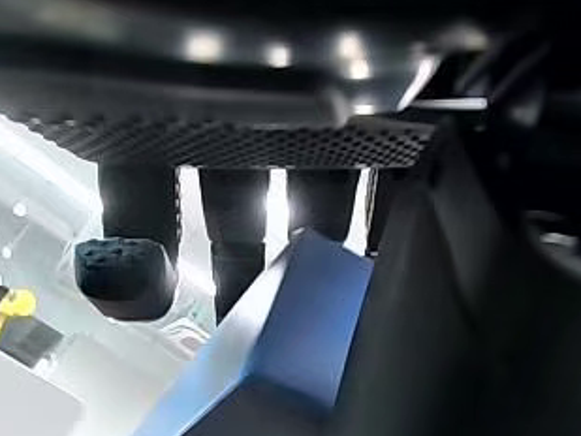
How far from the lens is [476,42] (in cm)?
5.1

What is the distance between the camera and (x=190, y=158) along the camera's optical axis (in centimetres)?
9.1

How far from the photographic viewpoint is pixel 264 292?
11.8 cm

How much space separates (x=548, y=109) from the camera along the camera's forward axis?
0.173 ft

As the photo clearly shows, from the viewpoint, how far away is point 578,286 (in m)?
0.05

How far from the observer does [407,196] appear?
0.07 metres

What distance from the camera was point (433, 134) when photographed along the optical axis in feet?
0.23

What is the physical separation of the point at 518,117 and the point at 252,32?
0.03 meters

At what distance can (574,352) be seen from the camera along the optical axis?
5.0cm

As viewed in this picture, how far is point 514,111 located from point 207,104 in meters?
0.03

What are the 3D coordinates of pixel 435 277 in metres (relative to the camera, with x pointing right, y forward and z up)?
(0.014, 0.056, -0.006)

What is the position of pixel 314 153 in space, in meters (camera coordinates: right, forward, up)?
(0.003, 0.080, 0.009)

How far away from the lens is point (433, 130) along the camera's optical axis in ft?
0.23

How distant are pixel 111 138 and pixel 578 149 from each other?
5.6 cm

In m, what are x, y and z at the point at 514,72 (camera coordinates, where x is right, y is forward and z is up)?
(0.020, 0.054, 0.013)

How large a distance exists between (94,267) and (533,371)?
105 mm

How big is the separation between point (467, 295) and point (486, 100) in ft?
0.07
